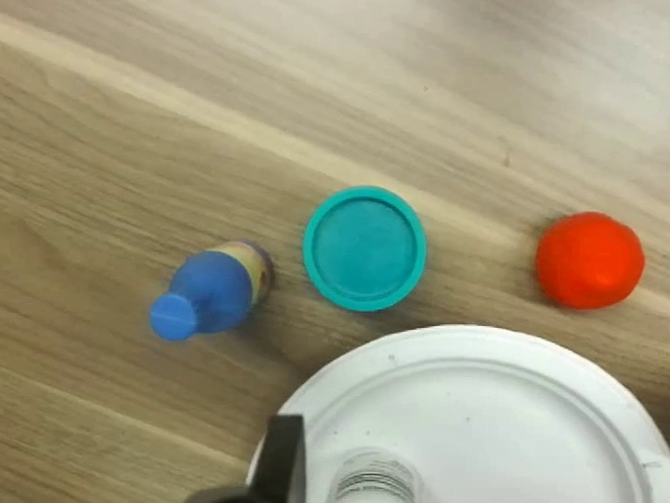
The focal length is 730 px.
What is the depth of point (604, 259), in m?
0.300
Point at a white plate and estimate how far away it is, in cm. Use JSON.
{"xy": [530, 440], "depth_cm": 36.6}
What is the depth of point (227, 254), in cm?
30.0
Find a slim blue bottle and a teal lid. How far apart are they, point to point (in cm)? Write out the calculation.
Slim blue bottle: pixel (223, 279), depth ≈ 28.1 cm
Teal lid: pixel (363, 235), depth ≈ 29.7 cm
Offset across the image ≈ 5.8 cm
Depth offset = 29.7 - 28.1 = 1.6 cm
Straight-line distance = √(offset across the image² + depth offset²) = √(5.8² + 1.6²) = 6.0 cm
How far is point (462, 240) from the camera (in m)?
0.346
